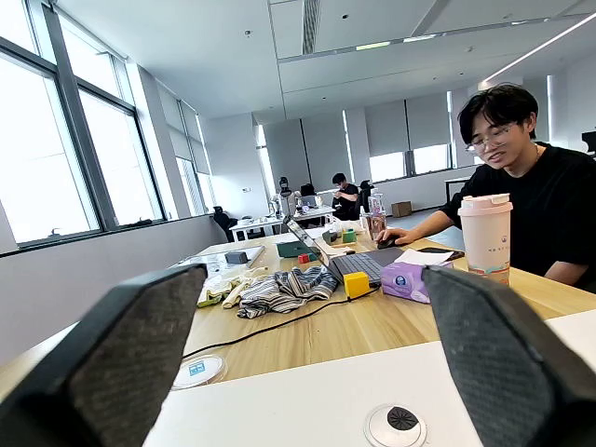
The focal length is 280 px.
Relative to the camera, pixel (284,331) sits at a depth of 548 millimeters.
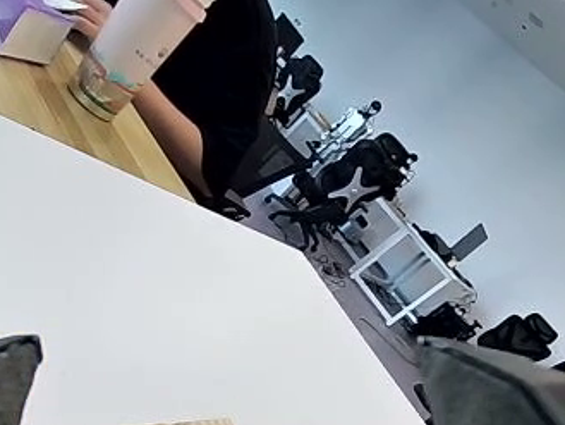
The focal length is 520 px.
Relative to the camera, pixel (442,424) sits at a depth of 88 millimeters.
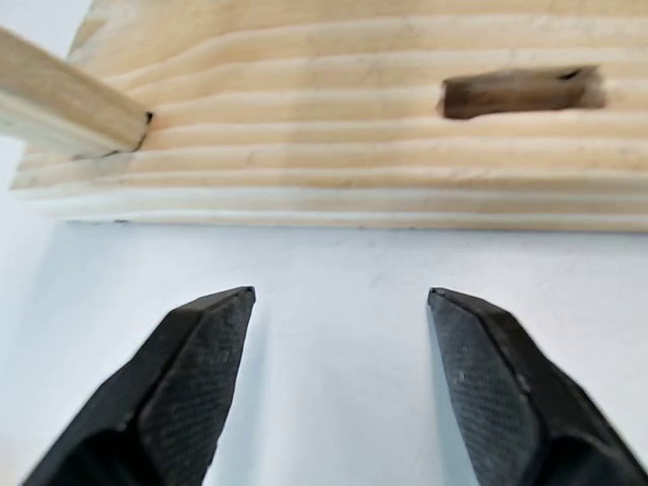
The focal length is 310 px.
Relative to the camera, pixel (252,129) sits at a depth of 107 millimeters.
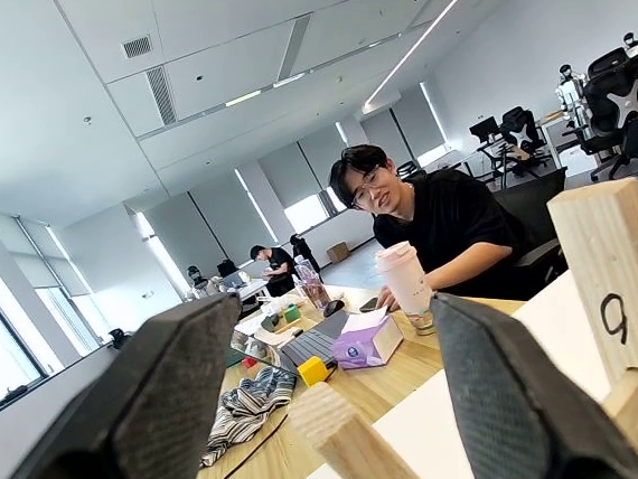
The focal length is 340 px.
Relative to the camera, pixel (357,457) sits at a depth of 106 millimeters.
